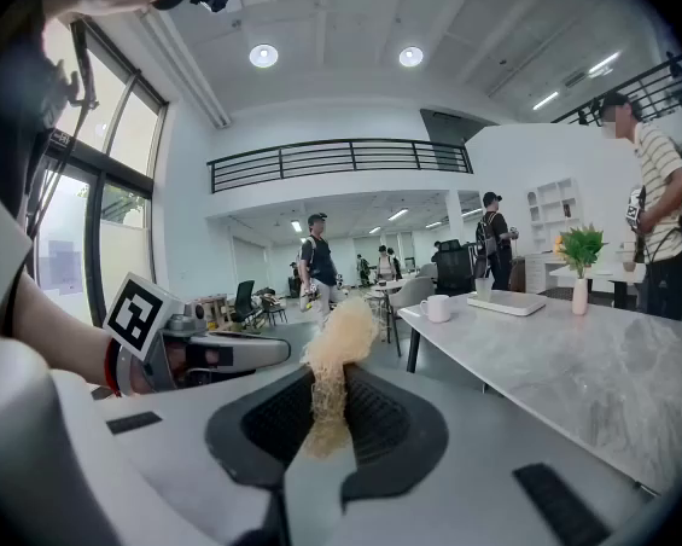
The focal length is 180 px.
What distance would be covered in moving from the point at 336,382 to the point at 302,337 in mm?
2796

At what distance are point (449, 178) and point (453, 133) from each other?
165.2 cm

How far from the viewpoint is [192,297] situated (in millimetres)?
2380

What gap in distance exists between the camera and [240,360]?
15.1 cm

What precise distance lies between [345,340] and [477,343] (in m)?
0.527

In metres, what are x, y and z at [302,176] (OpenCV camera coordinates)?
(-0.696, -1.762, 3.072)

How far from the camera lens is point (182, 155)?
215.2 centimetres

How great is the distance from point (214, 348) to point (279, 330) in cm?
336.2

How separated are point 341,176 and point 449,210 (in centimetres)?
241.3

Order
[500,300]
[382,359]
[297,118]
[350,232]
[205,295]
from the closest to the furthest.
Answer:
[500,300] → [382,359] → [205,295] → [297,118] → [350,232]

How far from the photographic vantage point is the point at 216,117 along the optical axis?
2.669 m

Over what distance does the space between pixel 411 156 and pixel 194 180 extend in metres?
4.346

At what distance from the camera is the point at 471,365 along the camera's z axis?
1.148ft

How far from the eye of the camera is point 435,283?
2642 mm

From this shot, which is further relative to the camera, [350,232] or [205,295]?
[350,232]

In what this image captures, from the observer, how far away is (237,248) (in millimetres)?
4094

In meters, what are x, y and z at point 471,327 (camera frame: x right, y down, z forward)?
(0.439, 0.184, 0.533)

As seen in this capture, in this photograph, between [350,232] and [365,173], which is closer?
[365,173]

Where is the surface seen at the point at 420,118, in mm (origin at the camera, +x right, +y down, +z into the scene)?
(1963, -3700, 3460)

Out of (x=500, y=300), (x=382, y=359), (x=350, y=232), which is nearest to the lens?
(x=500, y=300)

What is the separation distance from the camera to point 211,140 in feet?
9.732

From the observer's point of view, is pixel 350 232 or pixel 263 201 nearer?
pixel 263 201

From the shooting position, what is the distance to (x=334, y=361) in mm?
99
